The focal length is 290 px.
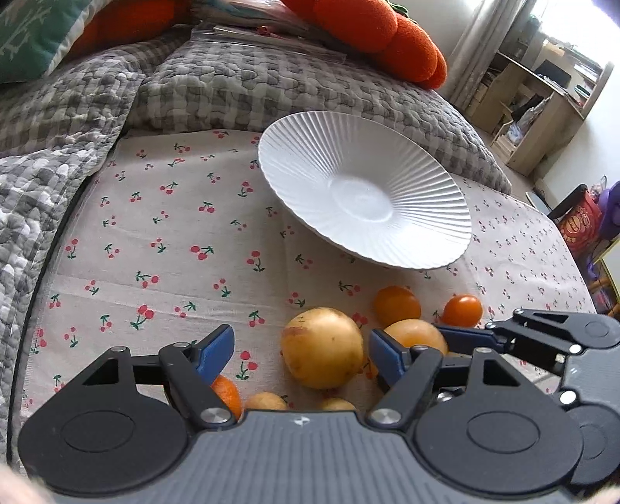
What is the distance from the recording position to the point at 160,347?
0.162m

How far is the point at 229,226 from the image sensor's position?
226mm

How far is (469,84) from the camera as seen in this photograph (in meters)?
1.652

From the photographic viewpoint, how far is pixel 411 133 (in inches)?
13.18

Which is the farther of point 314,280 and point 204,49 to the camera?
point 204,49

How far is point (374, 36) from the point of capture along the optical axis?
314mm

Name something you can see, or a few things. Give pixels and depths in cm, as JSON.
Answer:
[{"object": "pale yellow fruit", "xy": [321, 347], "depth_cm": 15.3}]

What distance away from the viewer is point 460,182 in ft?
1.184

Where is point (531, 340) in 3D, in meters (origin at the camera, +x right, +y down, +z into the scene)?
(0.131, 0.043, 0.121)

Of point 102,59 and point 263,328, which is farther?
point 102,59

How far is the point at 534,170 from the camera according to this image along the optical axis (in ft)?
5.005

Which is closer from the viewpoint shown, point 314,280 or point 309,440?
point 309,440

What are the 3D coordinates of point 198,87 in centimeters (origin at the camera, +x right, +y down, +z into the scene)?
(-11.1, -19.2, 25.4)

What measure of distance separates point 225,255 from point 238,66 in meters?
0.233

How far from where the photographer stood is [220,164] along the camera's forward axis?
25.9 centimetres

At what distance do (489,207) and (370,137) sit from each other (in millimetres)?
222

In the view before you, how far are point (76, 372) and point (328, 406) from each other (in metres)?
0.160

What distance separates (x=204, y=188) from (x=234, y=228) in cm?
5.3
